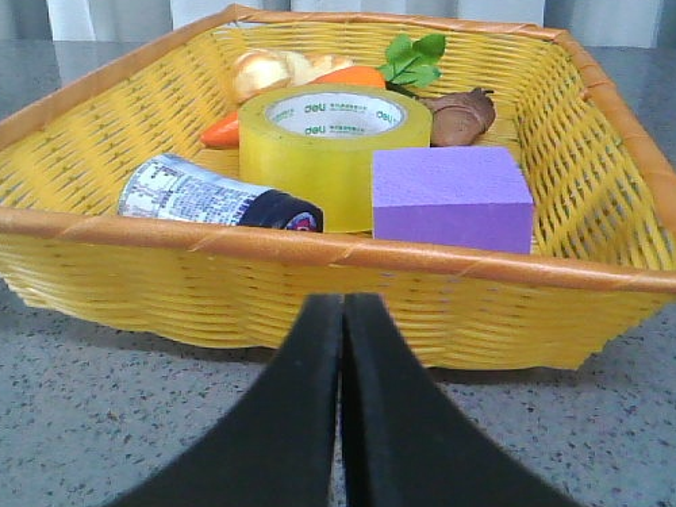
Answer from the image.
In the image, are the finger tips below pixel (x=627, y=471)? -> No.
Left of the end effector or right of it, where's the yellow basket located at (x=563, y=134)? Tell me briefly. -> Hmm, right.
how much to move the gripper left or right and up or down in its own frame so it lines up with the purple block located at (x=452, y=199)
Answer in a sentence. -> To line the gripper up with the purple block located at (x=452, y=199) in its own frame, it should move 3.9 centimeters right and 2.6 centimeters down.
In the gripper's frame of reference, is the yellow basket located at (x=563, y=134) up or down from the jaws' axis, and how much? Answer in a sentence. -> The gripper's vertical error to the yellow basket located at (x=563, y=134), expressed in its own frame, is 4.4 centimeters down.
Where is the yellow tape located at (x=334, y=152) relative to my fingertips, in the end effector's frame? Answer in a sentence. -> The fingertips will meet the yellow tape located at (x=334, y=152) after a gripper-frame move of 0.8 centimeters left, 3.1 centimeters down and 21.5 centimeters forward.
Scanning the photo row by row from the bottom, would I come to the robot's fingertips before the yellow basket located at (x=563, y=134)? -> Yes.
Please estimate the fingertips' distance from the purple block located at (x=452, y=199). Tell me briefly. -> Around 14.9 centimeters, I'd say.
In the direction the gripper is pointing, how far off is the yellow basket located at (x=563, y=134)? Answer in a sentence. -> The yellow basket located at (x=563, y=134) is 28.9 centimeters ahead.
